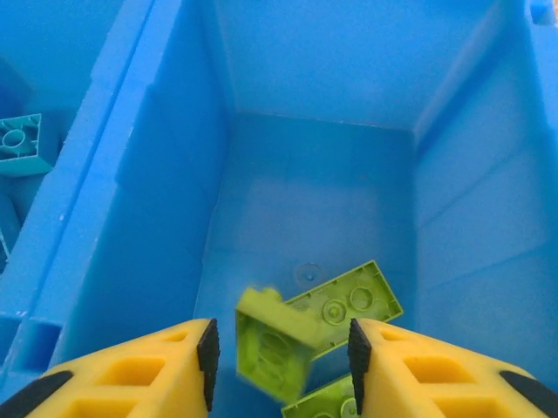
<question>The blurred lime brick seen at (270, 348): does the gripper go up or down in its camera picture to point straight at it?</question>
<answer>Down</answer>
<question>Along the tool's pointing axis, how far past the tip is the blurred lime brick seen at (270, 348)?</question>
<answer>0.036 m</answer>
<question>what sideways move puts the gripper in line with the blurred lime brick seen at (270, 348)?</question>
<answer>Left 0.005 m</answer>
